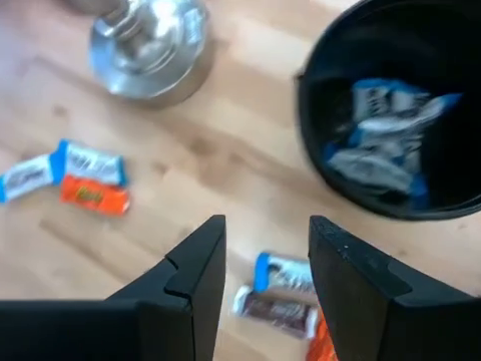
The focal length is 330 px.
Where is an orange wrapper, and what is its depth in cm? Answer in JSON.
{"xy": [103, 199], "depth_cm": 33.9}
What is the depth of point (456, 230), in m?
0.29
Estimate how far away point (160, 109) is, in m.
0.35
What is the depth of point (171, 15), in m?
0.31
